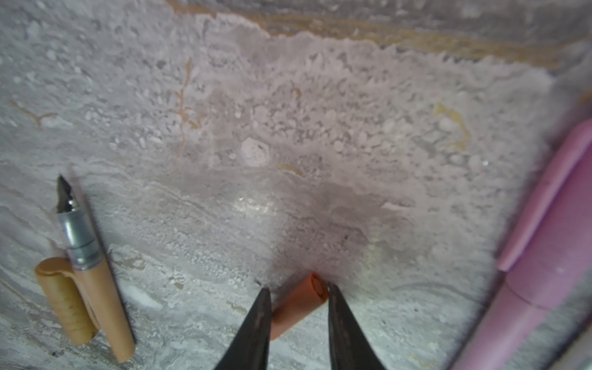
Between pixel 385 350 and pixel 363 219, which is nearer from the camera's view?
pixel 363 219

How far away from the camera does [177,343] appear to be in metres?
0.133

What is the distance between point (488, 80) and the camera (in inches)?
2.21

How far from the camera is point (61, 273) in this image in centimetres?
10.9

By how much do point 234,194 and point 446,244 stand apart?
82 millimetres

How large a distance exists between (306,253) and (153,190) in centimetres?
7.0

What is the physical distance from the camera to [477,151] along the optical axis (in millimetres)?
63

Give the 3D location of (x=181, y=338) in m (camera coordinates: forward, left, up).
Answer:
(0.130, 0.073, -0.093)

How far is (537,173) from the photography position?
0.207 ft

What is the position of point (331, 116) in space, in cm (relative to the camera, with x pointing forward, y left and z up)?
(6.6, -1.1, 1.9)

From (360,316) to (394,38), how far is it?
105 mm

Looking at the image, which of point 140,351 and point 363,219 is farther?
point 140,351

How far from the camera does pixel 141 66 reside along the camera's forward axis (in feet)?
0.224

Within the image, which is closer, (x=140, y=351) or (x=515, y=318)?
(x=515, y=318)

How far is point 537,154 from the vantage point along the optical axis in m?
0.061

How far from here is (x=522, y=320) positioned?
0.243ft
